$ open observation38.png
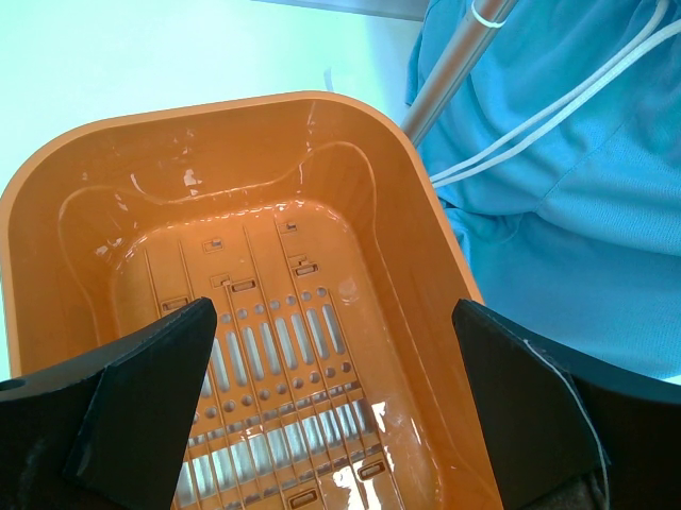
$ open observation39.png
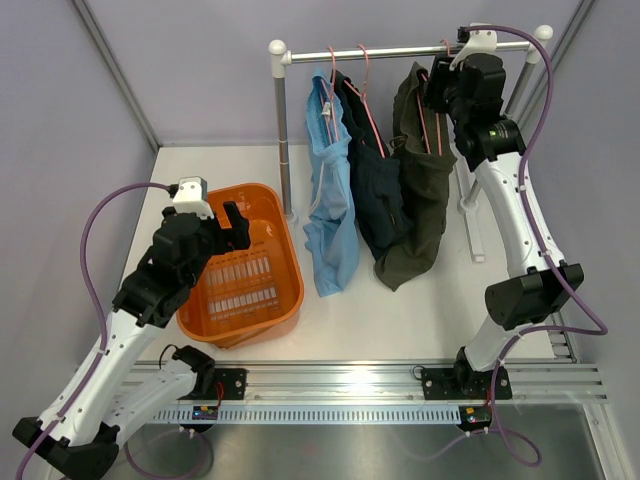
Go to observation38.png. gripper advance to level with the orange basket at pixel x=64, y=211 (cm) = 12.7
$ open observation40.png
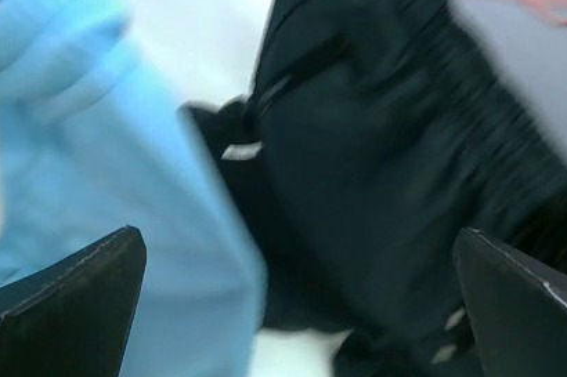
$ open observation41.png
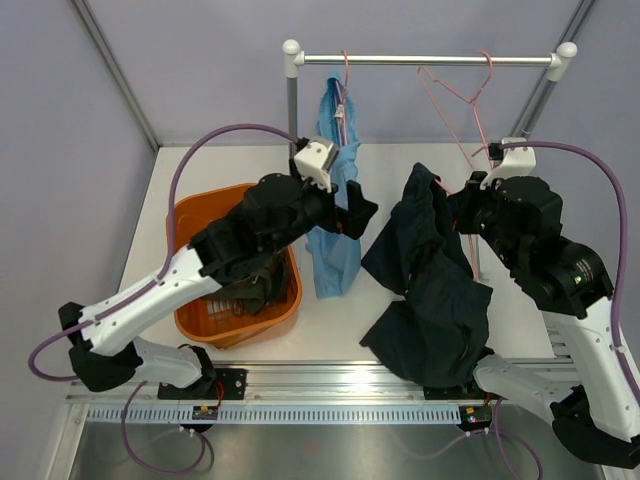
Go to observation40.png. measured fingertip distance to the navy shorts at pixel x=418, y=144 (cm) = 16.1
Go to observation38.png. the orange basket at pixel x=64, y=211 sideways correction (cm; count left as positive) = +19.3
